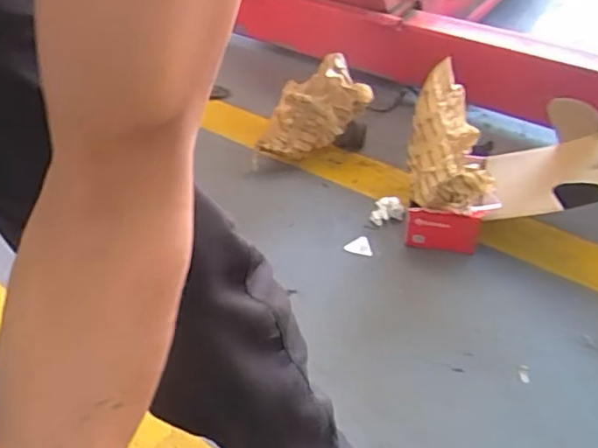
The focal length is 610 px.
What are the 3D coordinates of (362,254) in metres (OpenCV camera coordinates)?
(0.112, 0.053, 1.075)

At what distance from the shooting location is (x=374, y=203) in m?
1.145

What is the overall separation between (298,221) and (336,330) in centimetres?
23.7

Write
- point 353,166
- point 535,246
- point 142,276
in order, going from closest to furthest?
point 142,276, point 535,246, point 353,166

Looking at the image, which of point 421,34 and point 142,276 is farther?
point 421,34

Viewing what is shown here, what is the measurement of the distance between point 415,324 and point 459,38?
605 millimetres

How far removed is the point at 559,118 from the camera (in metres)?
1.006

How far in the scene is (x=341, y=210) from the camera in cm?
115.4

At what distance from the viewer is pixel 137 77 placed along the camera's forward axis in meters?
0.247

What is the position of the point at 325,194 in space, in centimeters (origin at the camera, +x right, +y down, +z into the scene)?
(5.1, -5.7, 118.6)

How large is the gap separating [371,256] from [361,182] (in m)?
0.208

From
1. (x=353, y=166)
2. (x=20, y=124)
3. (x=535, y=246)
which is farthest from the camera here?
(x=353, y=166)

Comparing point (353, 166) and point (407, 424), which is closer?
point (407, 424)

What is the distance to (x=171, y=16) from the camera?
24.2 cm

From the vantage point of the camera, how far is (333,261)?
1.084 metres

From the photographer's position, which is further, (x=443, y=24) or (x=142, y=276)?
(x=443, y=24)

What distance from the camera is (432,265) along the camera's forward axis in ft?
3.419

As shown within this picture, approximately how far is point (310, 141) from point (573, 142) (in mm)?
472

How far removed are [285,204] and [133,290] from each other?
2.913ft

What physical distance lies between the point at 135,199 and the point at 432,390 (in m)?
0.740

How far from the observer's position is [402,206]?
1.094m

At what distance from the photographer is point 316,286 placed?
41.87 inches

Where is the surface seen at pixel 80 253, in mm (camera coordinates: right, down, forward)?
(-109, 15, 301)
